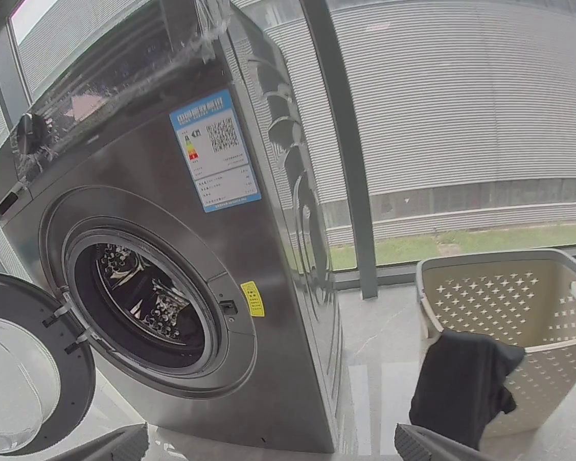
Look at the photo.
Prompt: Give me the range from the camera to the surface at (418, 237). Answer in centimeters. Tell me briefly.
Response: The camera sees the surface at (418, 237) at a depth of 104.5 cm.

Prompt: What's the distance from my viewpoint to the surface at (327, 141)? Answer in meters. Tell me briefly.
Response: The camera is separated from the surface at (327, 141) by 0.920 m.

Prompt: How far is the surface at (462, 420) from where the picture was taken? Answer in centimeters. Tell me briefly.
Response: Along the camera's viewing axis, the surface at (462, 420) is 31.0 cm out.

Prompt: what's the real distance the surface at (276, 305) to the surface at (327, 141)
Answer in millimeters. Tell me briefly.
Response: A string stretched from the surface at (276, 305) to the surface at (327, 141) would measure 736 mm.

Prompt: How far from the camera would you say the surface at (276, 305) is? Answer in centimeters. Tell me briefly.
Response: The camera is separated from the surface at (276, 305) by 32.0 cm.

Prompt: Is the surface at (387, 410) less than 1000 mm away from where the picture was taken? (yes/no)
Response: yes

